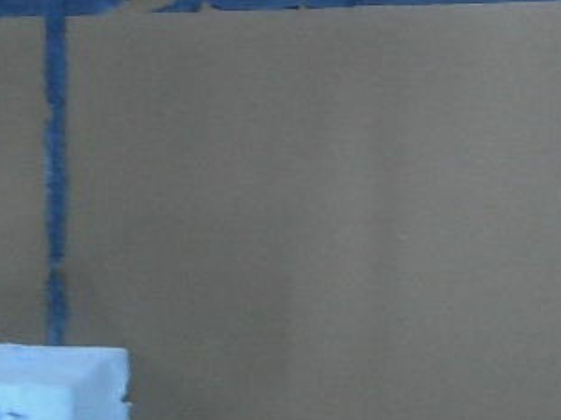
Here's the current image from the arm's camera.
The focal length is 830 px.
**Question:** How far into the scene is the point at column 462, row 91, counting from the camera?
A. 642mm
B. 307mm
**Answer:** B

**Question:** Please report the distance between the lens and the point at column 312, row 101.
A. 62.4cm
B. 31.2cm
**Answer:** B

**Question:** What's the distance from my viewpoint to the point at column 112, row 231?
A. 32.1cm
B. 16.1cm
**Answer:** A

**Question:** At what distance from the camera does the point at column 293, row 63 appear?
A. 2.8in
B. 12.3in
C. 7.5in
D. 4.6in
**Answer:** B

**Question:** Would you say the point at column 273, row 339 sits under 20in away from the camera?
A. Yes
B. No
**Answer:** A

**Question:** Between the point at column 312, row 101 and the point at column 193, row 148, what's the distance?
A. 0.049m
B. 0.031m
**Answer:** A

